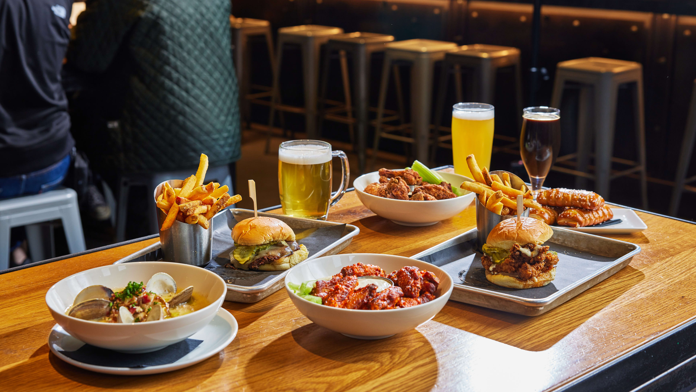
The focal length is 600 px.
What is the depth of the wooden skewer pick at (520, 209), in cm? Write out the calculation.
Opposite edges: (518, 195), (519, 221)
True span ≈ 4.7 cm
Span in pixels = √((519 − 518)² + (221 − 195)²) = 26 px
Distance = focal length × true span ÷ span in pixels = 600 × 4.7 ÷ 26 = 108.5 cm
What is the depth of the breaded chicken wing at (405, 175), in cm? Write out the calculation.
Opposite edges: (379, 169), (422, 182)
True span ≈ 11.2 cm
Span in pixels = √((422 − 379)² + (182 − 169)²) = 45 px
Distance = focal length × true span ÷ span in pixels = 600 × 11.2 ÷ 45 = 149.3 cm
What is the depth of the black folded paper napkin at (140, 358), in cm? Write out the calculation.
Opposite edges: (59, 351), (199, 344)
True span ≈ 19.2 cm
Span in pixels = √((199 − 59)² + (351 − 344)²) = 140 px
Distance = focal length × true span ÷ span in pixels = 600 × 19.2 ÷ 140 = 82.3 cm
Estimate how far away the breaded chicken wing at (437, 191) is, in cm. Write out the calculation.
Opposite edges: (416, 187), (457, 196)
True span ≈ 9.9 cm
Span in pixels = √((457 − 416)² + (196 − 187)²) = 42 px
Distance = focal length × true span ÷ span in pixels = 600 × 9.9 ÷ 42 = 141.4 cm
